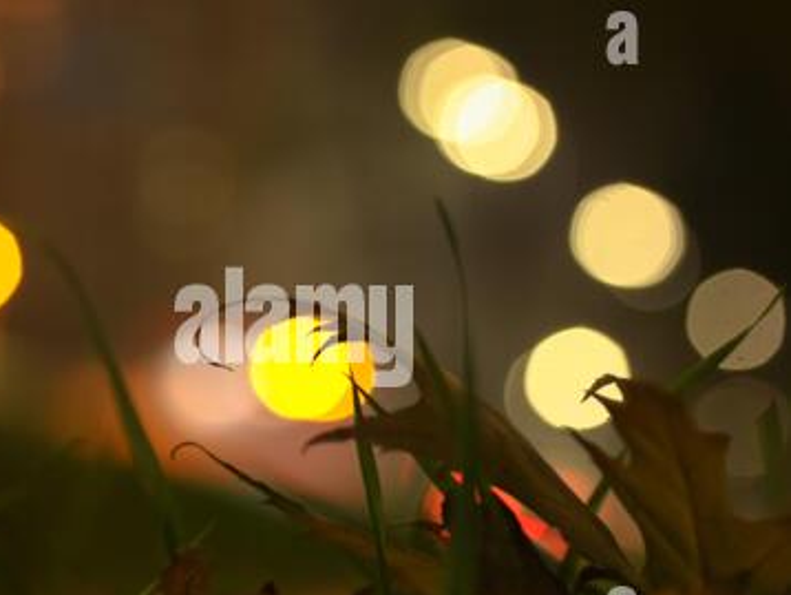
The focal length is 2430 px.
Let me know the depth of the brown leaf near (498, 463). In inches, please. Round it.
25
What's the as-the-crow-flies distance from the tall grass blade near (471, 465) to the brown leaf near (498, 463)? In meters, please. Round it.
0.04
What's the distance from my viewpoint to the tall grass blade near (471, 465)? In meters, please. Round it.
0.60
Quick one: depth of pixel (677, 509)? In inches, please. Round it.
24
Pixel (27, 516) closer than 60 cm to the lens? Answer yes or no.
no
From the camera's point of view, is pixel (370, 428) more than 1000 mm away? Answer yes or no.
no
